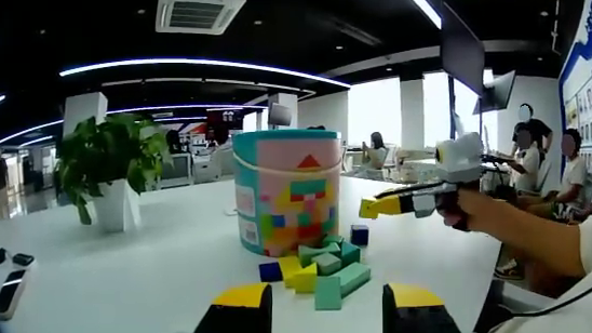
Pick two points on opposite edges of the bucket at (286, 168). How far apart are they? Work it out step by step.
True size ≈ 17.3 cm
Opposite edges: (235, 195), (338, 190)
Size in the image = √((338 − 235)² + (195 − 190)²) = 103 px
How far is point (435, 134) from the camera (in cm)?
433.3
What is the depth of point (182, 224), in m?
0.490
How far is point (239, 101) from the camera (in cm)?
612.0
